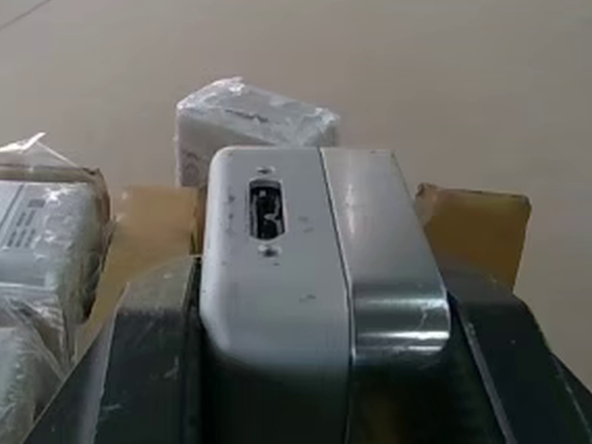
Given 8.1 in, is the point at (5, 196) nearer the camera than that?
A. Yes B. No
A. Yes
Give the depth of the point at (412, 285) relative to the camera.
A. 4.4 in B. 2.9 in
B. 2.9 in
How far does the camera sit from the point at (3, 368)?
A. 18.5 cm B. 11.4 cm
B. 11.4 cm
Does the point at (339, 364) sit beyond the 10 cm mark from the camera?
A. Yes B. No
B. No
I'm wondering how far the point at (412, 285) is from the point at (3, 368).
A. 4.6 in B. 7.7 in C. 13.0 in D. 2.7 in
D. 2.7 in
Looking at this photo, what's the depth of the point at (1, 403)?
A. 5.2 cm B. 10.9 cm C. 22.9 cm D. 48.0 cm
B. 10.9 cm
